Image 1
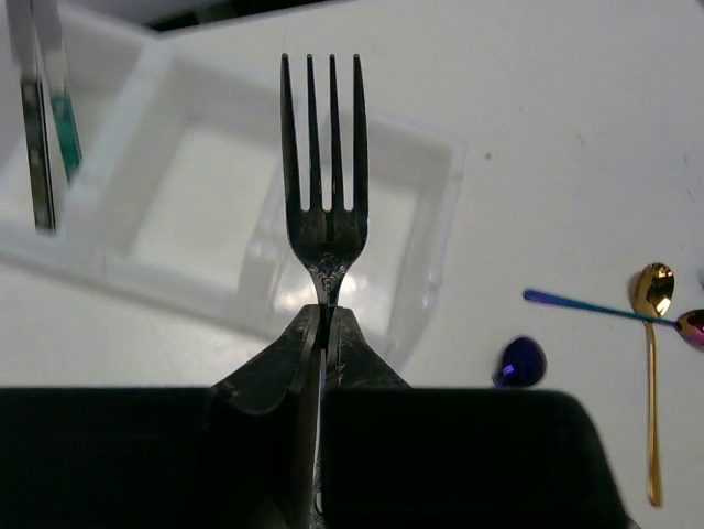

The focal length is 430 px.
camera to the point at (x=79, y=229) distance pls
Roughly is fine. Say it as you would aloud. twenty-nine centimetres
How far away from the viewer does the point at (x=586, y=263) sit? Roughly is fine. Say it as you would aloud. forty-one centimetres
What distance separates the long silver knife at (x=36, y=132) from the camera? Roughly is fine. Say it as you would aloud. thirty-two centimetres
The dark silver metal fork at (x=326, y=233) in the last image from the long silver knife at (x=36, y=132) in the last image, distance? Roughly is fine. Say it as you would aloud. thirty centimetres
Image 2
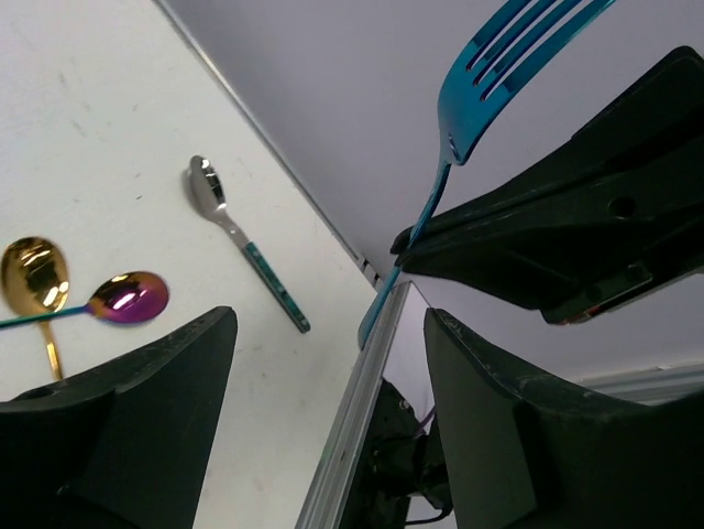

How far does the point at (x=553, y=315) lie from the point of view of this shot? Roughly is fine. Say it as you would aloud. twenty centimetres
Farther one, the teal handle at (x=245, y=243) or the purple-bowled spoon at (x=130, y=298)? the teal handle
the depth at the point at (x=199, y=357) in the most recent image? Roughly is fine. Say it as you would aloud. eleven centimetres
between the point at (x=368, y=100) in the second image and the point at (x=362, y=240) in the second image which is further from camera the point at (x=362, y=240) in the second image
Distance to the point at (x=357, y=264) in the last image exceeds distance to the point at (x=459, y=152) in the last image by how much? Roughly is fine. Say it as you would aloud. fifty centimetres
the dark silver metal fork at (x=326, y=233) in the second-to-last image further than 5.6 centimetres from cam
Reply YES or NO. YES
